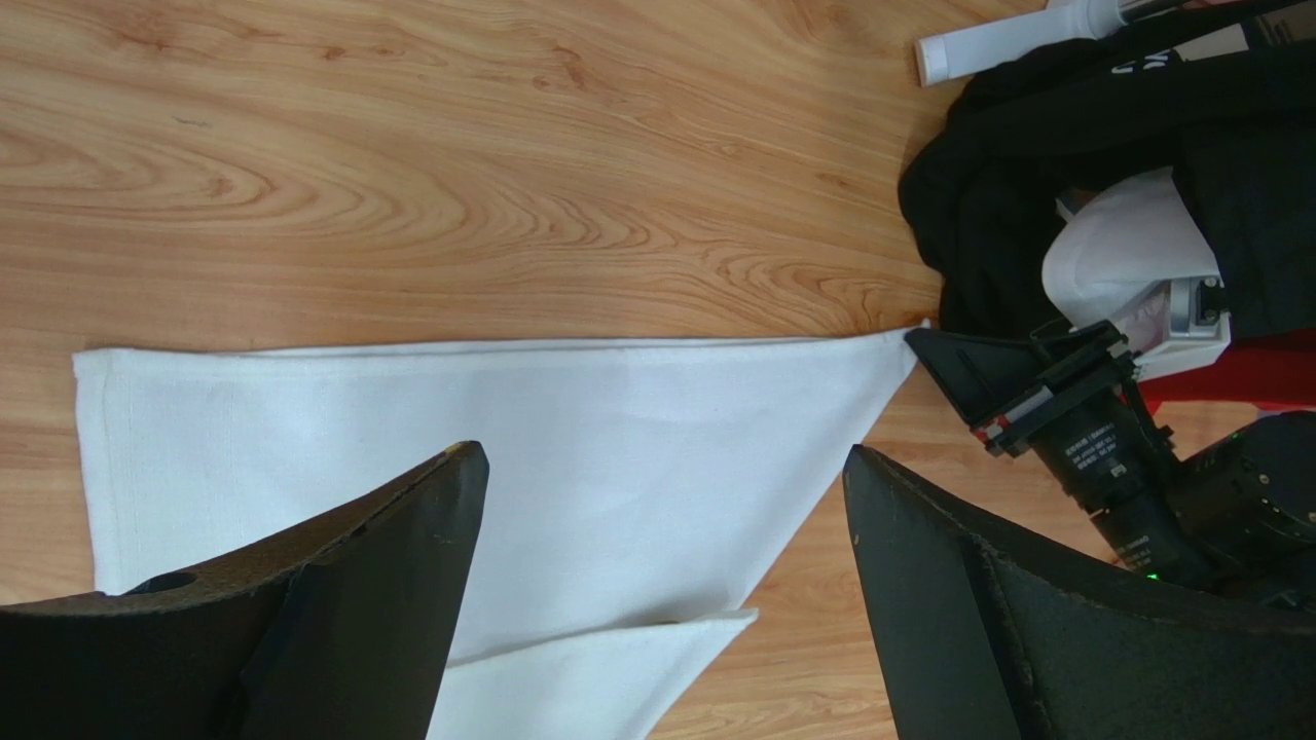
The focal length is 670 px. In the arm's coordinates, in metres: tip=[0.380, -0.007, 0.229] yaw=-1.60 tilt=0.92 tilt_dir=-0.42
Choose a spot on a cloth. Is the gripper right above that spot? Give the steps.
Cloth: pixel (664, 443)
Spot straight below the gripper: (478, 392)
Gap right in the image ≈ 0.109 m
Gap up in the image ≈ -0.033 m
Image right, in the arm's axes = (cos(yaw), sin(yaw)) = (cos(-1.60), sin(-1.60)) = (-0.029, -1.000)
Image up, in the arm's axes = (-sin(yaw), cos(yaw)) = (1.000, -0.029)
Move = gap right × image right + gap up × image up = 0.109 × (-0.029, -1.000) + (-0.033) × (1.000, -0.029) = (-0.036, -0.108) m
Goal = tip + move = (0.380, -0.007) + (-0.036, -0.108) = (0.344, -0.115) m
Distance to move = √((-0.036)² + (-0.108)²) = 0.114 m
Lined up (within 0.02 m)? 0.114 ≥ 0.02, so no
